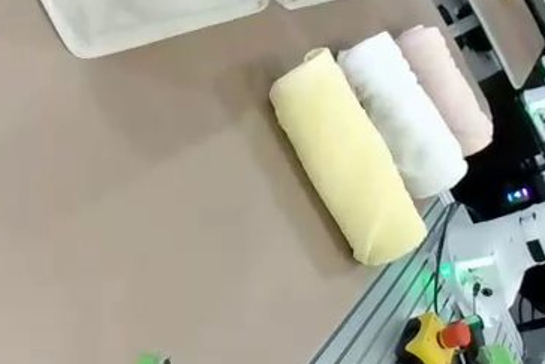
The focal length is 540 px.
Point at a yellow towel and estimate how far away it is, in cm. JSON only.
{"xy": [345, 156], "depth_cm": 51.3}
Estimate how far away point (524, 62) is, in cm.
208.0
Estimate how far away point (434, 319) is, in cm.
83.8
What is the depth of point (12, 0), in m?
0.344
